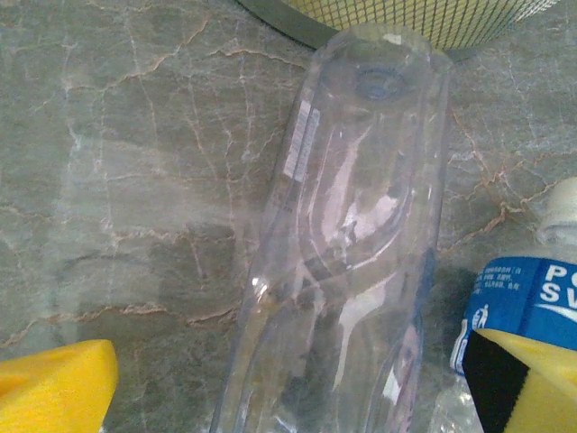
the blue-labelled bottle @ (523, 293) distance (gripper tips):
8.2 cm
